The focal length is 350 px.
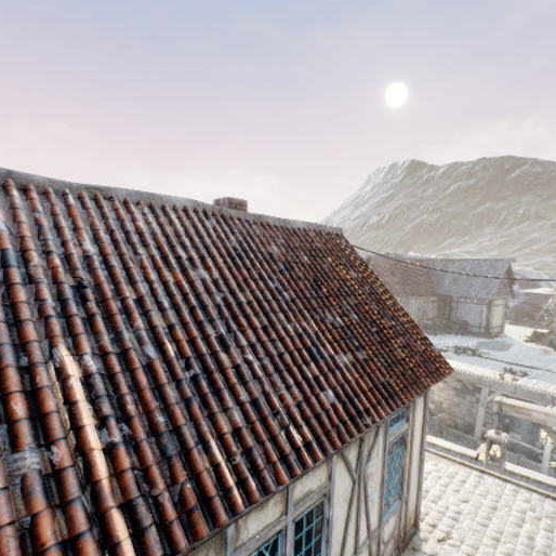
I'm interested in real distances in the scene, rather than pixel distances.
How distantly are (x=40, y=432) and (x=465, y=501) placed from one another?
845 cm

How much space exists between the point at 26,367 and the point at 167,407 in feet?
3.81

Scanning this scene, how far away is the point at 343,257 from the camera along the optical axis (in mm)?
7968

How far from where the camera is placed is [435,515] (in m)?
6.75

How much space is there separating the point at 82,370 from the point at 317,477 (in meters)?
2.75

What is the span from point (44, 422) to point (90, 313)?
45.1 inches

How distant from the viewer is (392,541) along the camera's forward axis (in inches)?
218

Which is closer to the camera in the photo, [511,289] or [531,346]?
[531,346]

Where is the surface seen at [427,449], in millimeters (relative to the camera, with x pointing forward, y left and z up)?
(9230, -4227, -4828)

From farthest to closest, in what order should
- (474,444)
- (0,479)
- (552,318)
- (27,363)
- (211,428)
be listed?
(552,318)
(474,444)
(211,428)
(27,363)
(0,479)

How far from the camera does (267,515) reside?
128 inches

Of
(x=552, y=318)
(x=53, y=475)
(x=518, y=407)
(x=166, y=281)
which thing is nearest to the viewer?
(x=53, y=475)

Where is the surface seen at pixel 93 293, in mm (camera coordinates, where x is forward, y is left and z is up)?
(3672, 1910, -178)

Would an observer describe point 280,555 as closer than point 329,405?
Yes

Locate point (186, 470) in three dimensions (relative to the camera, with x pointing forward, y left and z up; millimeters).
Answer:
(2871, 775, -1650)

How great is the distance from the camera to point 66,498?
7.52 ft

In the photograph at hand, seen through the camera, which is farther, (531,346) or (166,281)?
(531,346)

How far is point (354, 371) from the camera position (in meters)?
5.06

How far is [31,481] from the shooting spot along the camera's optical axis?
89.0 inches

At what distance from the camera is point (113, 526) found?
230 centimetres

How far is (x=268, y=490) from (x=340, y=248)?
603 centimetres

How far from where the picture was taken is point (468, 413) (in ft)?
53.2

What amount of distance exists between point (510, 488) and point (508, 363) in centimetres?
1325
